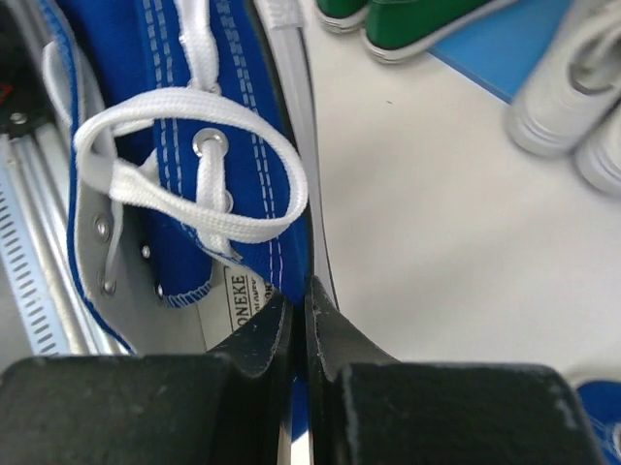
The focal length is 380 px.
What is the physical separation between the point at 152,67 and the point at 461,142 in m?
0.350

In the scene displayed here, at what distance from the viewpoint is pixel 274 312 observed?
0.104 m

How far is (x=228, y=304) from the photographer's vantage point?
14.5 cm

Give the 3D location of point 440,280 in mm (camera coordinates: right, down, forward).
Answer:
(124, 43, 362)

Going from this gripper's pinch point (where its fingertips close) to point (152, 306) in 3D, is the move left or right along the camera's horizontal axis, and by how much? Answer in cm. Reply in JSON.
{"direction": "left", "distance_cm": 5.1}

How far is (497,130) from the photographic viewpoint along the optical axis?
0.384 m

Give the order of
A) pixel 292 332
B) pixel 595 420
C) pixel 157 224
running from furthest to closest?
pixel 595 420 > pixel 157 224 > pixel 292 332

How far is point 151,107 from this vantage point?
0.094 metres

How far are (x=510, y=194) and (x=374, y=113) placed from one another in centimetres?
16.1

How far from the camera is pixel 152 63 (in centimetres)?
10.2

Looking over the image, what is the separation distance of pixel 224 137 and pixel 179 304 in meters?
0.066

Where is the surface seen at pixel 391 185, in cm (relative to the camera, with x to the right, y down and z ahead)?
(8.3, -5.1, 38.7)

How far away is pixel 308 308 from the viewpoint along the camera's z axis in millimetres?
108

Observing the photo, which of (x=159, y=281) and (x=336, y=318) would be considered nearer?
(x=336, y=318)

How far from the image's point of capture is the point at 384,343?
1.174 ft

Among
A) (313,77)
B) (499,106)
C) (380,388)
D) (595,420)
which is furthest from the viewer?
(313,77)

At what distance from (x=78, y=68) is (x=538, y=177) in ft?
1.281

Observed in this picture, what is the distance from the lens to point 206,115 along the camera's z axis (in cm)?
9.6

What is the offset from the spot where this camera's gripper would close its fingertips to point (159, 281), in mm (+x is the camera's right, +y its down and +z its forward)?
(-49, -4, -16)

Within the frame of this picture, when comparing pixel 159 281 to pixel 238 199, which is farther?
pixel 159 281

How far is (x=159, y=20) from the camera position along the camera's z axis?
0.329 ft

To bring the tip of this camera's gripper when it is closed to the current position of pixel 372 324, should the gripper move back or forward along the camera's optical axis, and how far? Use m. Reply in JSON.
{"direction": "forward", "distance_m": 0.214}

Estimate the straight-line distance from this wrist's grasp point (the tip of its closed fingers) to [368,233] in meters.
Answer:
0.241

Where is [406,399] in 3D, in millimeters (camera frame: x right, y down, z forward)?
(8, 14, 32)

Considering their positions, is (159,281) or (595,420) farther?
(595,420)

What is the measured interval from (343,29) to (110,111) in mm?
383
